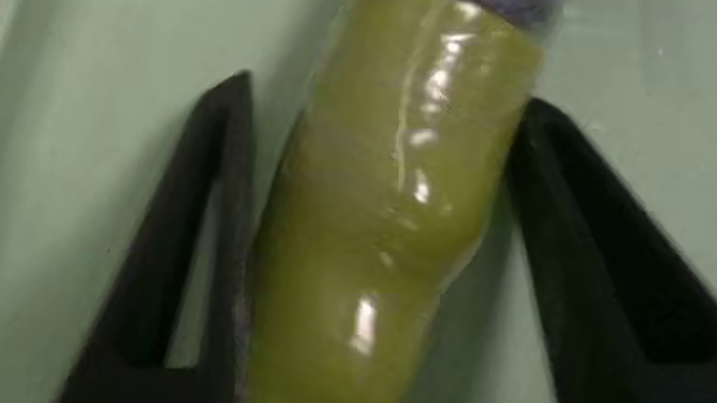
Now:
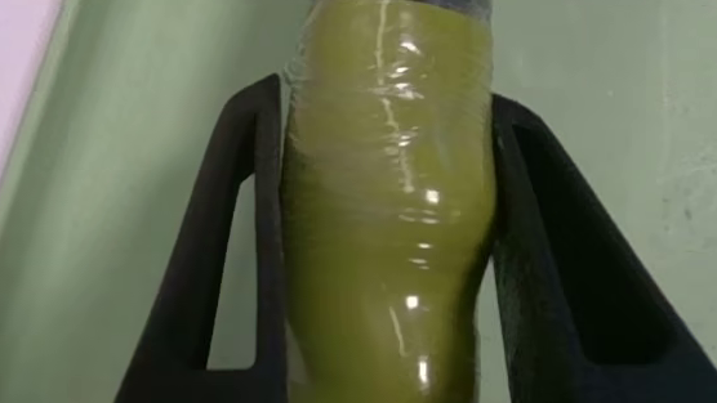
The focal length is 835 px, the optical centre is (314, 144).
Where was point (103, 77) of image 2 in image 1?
[75, 12]
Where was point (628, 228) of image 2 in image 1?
[687, 203]
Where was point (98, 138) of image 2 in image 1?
[68, 84]
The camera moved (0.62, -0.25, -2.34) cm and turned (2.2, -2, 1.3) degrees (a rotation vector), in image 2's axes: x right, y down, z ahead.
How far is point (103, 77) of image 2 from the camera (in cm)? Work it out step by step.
Same point in image 1: (75, 12)
Lens distortion: small
With the camera's turn undone = (75, 12) rotated by (-2.2, 2, -1.3) degrees = (105, 51)
Shift in y = 51 - 77 = -26 px
Pixels from centre = 51 - 144 = -93 px
Depth = (focal length * move down - pixels from centre * move ahead) / shift = (835 * (-0.25) - (-93) * (-2.34)) / (-26) = (-208.75 - 217.62) / (-26) = -426.37 / (-26) = 16.4 cm
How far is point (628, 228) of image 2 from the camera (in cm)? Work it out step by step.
Same point in image 1: (687, 203)
Lens distortion: small
With the camera's turn undone = (687, 203) rotated by (-2.2, 2, -1.3) degrees = (725, 228)
Shift in x = 725 - 628 = 97 px
Pixels from centre = 725 - 314 = 411 px
Depth = (focal length * move right - pixels from centre * move ahead) / shift = (835 * 0.62 - 411 * (-2.34)) / 97 = (517.7 - (-961.74)) / 97 = 1479.44 / 97 = 15.3 cm
